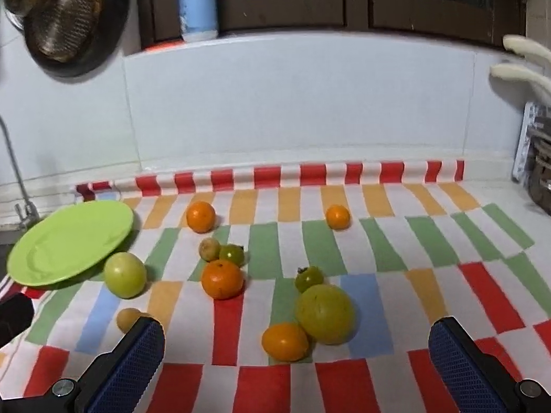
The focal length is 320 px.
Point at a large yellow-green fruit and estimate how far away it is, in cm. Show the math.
Location: (325, 312)
Opposite edges: (307, 332), (348, 296)
Apparent span = √((348 - 307)² + (332 - 296)²) = 55 px
Real span ≈ 4.4 cm
Depth = focal length · real span / apparent span = 320 · 4.4 / 55 = 25.6 cm
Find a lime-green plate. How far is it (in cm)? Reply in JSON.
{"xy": [77, 236], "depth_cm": 41.7}
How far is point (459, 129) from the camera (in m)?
0.52
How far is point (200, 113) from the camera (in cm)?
48.8
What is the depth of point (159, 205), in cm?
50.1
